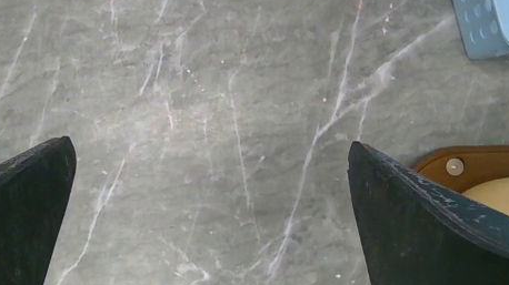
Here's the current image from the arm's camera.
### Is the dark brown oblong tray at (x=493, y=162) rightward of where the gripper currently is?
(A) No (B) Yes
B

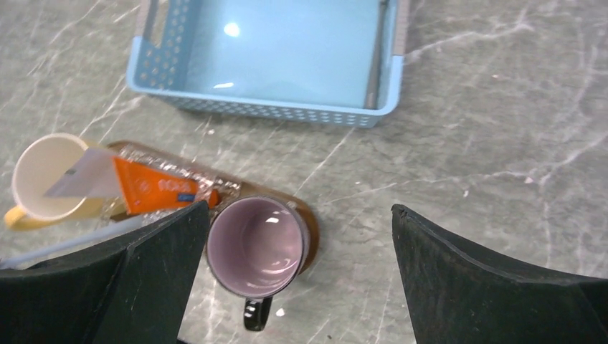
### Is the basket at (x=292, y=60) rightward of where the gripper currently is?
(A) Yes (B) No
B

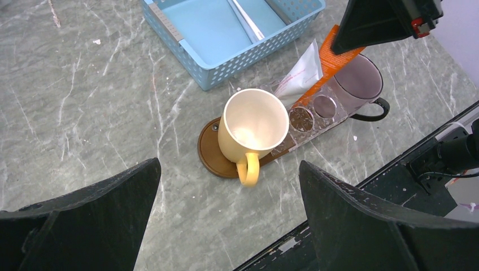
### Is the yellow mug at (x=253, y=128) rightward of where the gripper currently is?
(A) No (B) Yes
B

